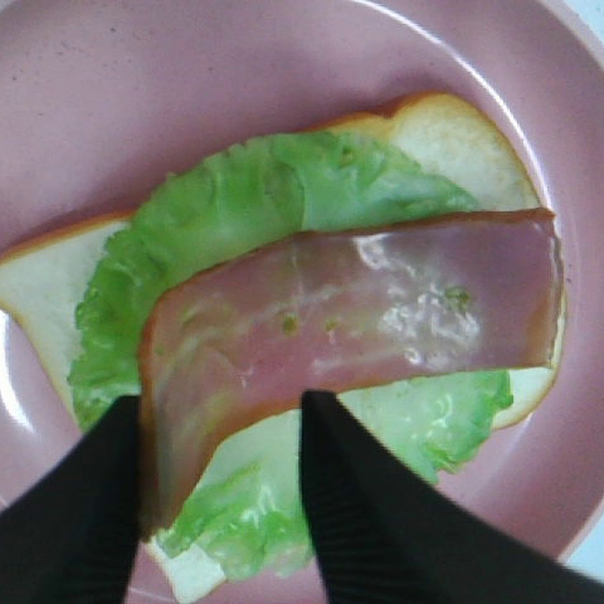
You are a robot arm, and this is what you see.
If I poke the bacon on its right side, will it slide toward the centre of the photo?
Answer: Yes.
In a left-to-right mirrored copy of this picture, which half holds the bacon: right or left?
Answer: Left.
